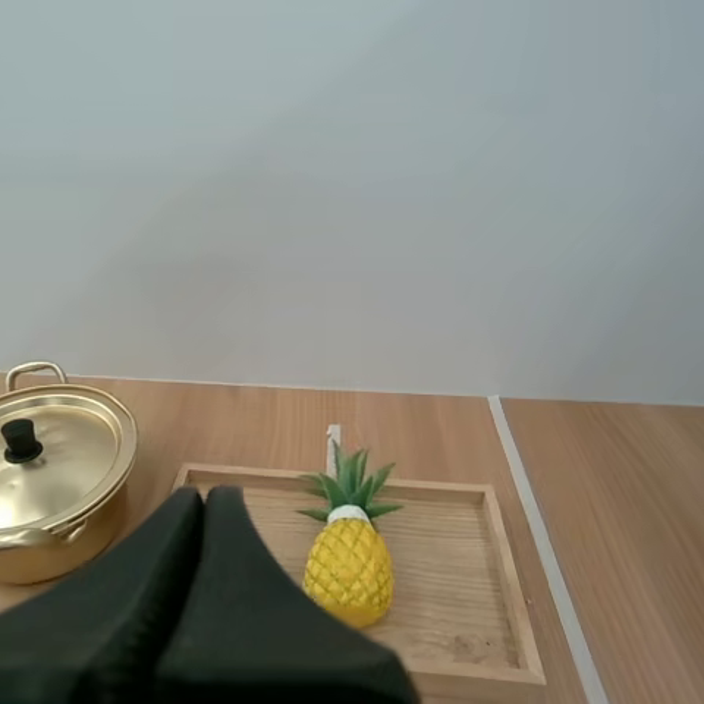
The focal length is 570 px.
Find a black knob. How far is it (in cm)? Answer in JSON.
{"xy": [24, 448], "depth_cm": 41.7}
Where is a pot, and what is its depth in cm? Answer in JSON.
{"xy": [18, 487], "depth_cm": 40.1}
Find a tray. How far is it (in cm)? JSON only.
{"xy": [458, 624], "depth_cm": 37.6}
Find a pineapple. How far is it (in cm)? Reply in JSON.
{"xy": [349, 575], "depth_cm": 34.7}
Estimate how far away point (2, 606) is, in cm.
40.6
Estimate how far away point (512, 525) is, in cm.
45.2
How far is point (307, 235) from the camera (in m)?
0.52
